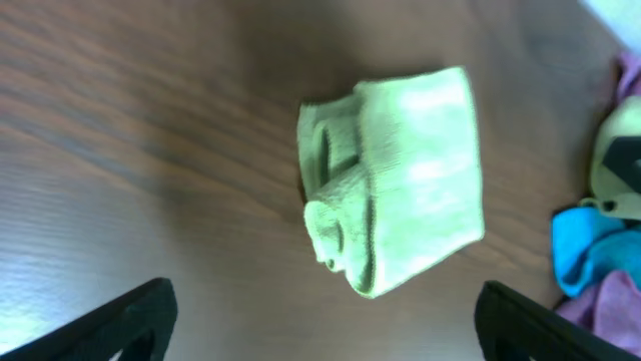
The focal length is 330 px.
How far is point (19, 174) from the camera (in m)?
0.154
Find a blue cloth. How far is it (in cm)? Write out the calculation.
Pixel: (595, 245)
Opposite edges: (596, 210), (596, 283)
Apparent size = 283 − 210 = 73 px
Actual size ≈ 9.0 cm
Depth = focal length × actual size / apparent size = 330 × 9.0 / 73 = 40.7 cm
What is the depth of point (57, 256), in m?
0.162
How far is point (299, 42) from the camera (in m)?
0.224
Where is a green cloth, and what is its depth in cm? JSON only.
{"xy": [622, 124], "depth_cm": 41.6}
